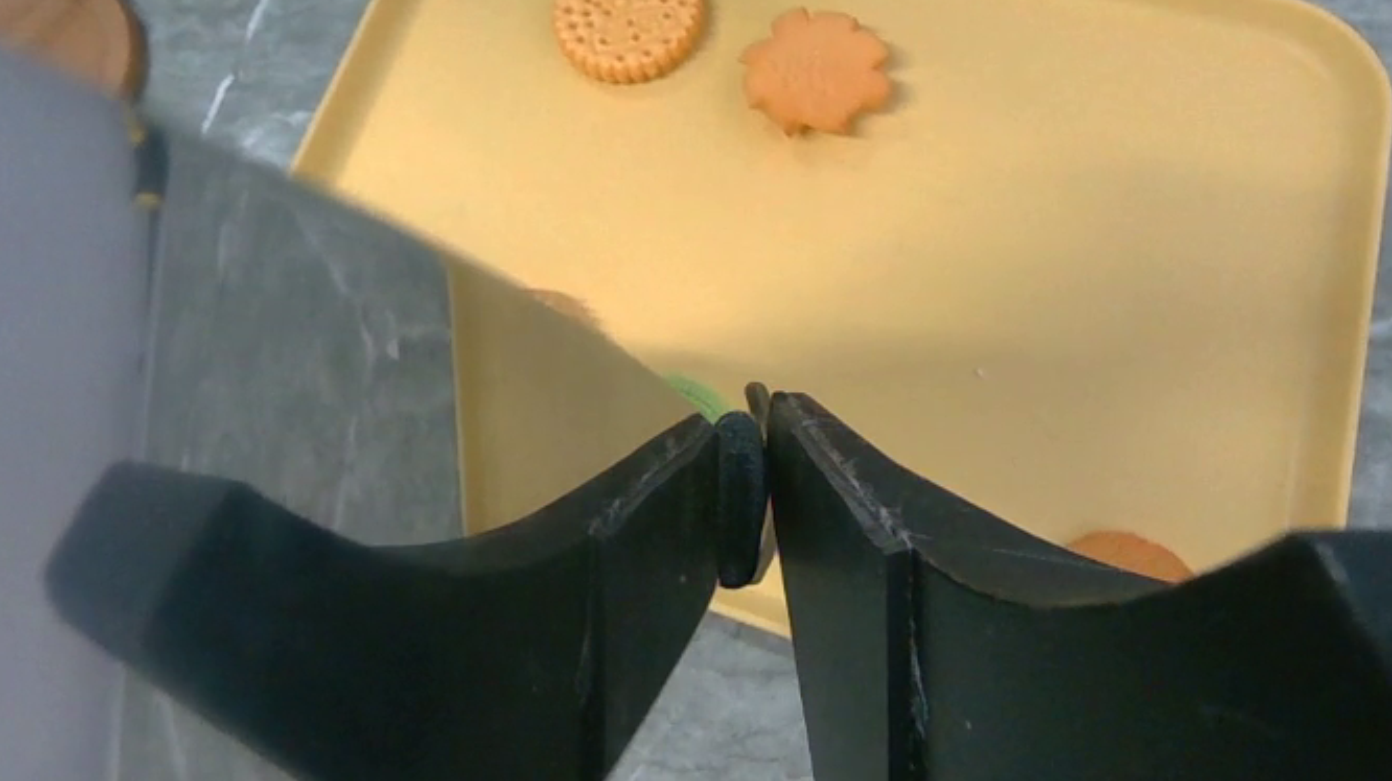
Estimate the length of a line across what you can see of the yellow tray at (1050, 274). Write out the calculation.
Physical span ≈ 31.3 cm
Opposite edges: (325, 99), (1368, 307)
Apparent span = √((1368 - 325)² + (307 - 99)²) = 1064 px
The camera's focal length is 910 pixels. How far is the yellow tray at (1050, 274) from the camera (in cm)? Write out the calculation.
Depth = focal length · physical span / apparent span = 910 · 31.3 / 1064 = 26.8 cm
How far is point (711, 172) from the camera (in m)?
0.283
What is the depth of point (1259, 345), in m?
0.249
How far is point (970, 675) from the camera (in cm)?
6.3
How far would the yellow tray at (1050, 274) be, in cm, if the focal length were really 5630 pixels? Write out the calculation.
Depth = focal length · physical span / apparent span = 5630 · 31.3 / 1064 = 165.6 cm
